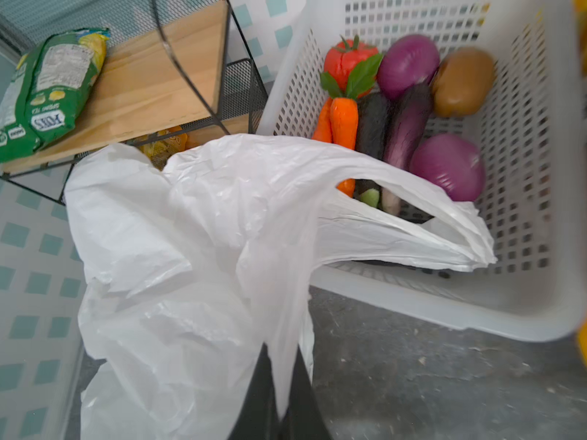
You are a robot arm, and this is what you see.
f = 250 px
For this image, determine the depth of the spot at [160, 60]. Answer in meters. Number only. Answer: 0.256
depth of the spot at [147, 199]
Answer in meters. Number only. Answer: 0.168
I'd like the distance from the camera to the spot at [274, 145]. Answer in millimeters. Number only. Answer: 167
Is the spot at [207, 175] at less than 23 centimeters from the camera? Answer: yes
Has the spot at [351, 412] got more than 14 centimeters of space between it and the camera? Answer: yes
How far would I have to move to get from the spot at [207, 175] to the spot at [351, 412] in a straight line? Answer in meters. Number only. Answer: 0.257
